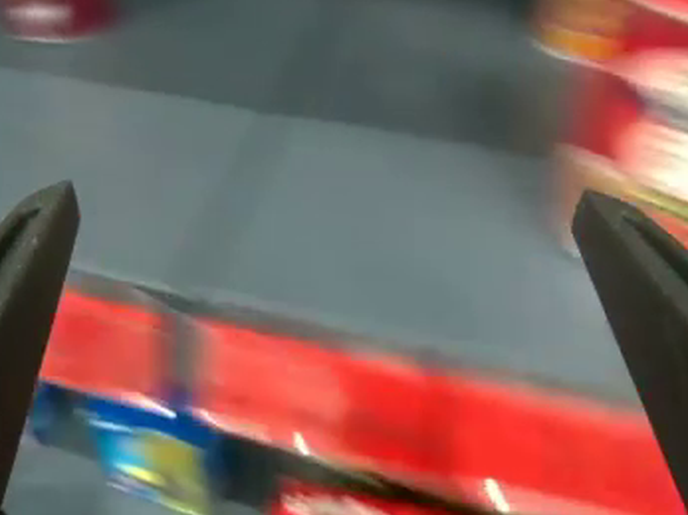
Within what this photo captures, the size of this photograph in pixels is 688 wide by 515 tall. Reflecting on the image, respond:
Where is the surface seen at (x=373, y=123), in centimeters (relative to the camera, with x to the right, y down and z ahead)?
(1.4, -7.0, 33.8)

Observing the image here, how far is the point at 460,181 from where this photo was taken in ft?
1.02

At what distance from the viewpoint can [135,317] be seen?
263 millimetres

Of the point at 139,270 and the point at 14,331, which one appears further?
the point at 139,270

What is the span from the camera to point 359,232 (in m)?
0.28

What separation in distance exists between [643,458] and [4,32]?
0.40 m

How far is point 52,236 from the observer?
106 millimetres

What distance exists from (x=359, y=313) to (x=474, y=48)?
0.723ft

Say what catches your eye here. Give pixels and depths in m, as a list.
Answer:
- shelf [248,127]: 0.328 m

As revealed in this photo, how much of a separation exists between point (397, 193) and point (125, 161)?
0.13 meters

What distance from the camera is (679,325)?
0.318 feet

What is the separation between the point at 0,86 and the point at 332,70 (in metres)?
0.18

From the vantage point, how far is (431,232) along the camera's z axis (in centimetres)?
28.3

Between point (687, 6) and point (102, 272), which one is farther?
point (102, 272)

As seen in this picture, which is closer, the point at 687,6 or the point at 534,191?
the point at 687,6

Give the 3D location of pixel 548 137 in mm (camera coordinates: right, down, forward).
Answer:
(101, -61, 336)

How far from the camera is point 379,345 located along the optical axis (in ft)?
0.82

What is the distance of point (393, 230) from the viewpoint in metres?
0.28
